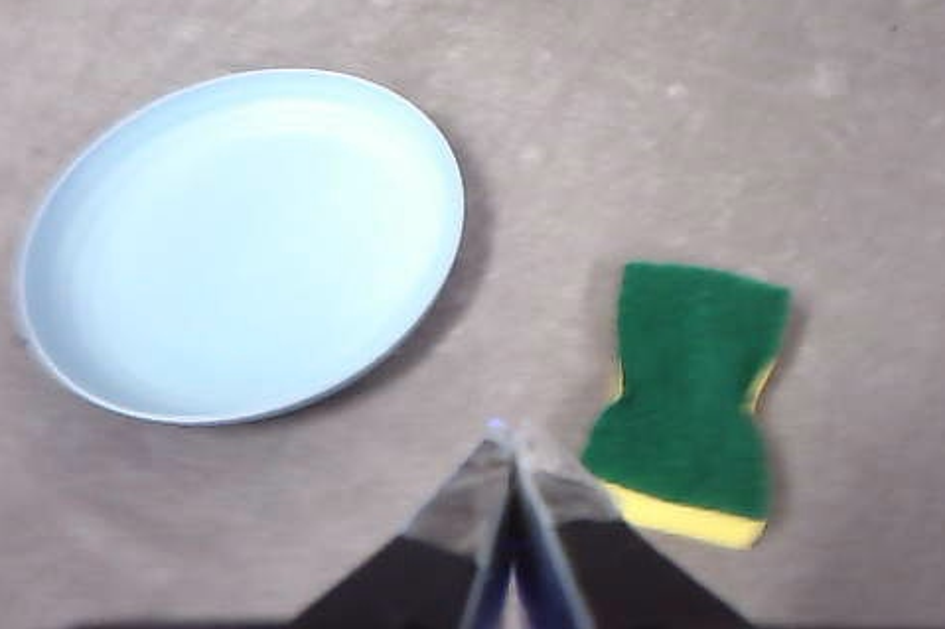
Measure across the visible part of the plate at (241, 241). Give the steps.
True size: about 19.5 cm
Opposite edges: (17, 312), (463, 184)
Size in pixels = sqrt((463 - 17)^2 + (312 - 184)^2) = 464 px
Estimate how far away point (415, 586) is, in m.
0.09
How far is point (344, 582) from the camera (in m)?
0.09
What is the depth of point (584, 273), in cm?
40.4
